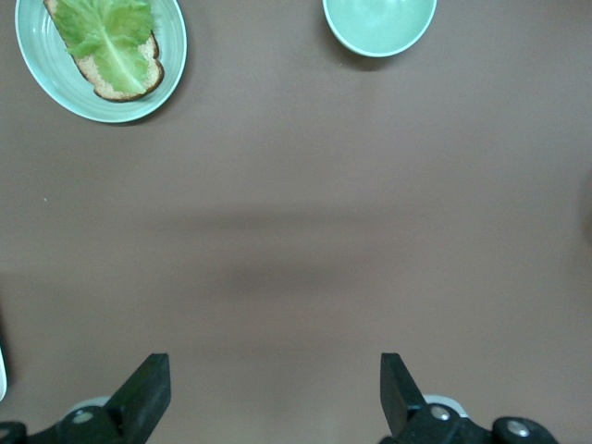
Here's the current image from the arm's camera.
my fingertips and the green bowl at <379, 22>, less than 90 cm apart? Answer: yes
